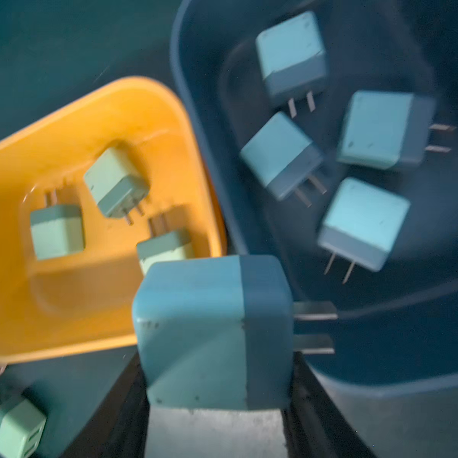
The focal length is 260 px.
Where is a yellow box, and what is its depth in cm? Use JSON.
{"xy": [51, 307], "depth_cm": 27.0}
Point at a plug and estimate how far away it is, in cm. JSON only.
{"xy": [292, 56], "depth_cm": 17.6}
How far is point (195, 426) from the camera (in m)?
0.226
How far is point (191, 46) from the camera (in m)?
0.178
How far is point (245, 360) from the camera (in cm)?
7.5
